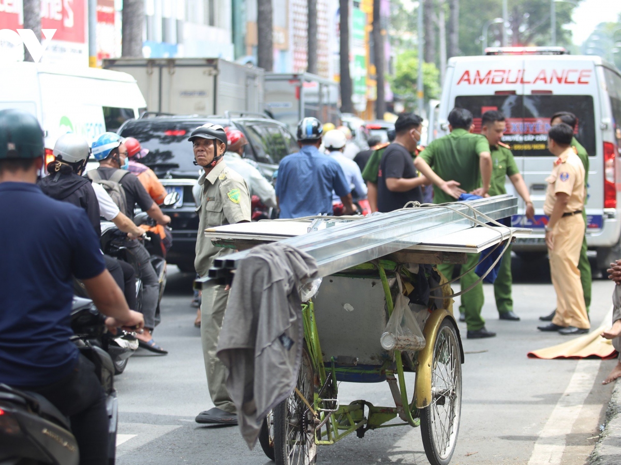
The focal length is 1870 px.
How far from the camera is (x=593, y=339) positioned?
15419mm

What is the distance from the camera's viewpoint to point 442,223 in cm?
962

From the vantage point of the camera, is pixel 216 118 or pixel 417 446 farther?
pixel 216 118

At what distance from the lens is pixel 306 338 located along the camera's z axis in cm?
845

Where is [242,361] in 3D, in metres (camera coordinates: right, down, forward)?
(-0.23, 0.45, 6.45)

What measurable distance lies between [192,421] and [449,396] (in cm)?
214

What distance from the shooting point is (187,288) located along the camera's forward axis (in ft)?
73.9

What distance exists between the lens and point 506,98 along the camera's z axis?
22138 millimetres

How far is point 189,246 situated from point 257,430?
13.9 m

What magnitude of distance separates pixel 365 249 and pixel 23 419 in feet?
7.70

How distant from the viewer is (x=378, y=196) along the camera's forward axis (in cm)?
1693

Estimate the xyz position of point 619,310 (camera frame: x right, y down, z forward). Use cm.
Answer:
(203, 51, 1227)

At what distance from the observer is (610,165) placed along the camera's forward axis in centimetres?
2173

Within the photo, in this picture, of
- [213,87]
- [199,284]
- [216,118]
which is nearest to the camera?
[199,284]

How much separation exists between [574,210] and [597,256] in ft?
19.7

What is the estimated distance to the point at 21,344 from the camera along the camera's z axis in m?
5.69

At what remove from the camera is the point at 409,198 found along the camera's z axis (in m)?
16.6

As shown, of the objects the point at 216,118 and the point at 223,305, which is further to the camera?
the point at 216,118

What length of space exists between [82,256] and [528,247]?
1719 centimetres

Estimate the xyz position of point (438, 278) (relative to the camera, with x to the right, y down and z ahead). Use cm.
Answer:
(68, 25, 996)

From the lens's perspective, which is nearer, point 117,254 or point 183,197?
point 117,254

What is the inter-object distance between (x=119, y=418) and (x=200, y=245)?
1231 millimetres

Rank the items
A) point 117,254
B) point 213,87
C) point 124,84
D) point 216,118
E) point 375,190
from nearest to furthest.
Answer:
point 117,254 < point 375,190 < point 216,118 < point 124,84 < point 213,87
